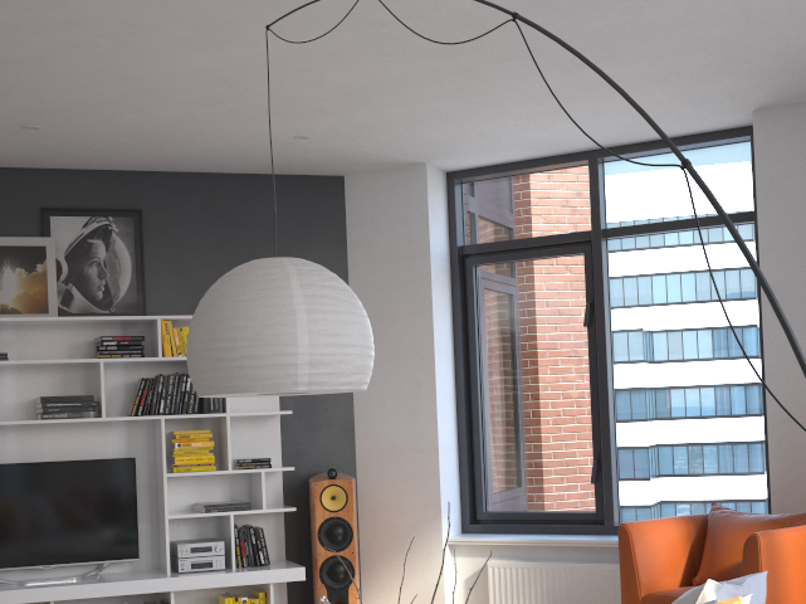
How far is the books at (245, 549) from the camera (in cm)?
693.4
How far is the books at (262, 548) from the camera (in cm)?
699.3
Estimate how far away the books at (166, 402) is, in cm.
682.4
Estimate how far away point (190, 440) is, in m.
6.902
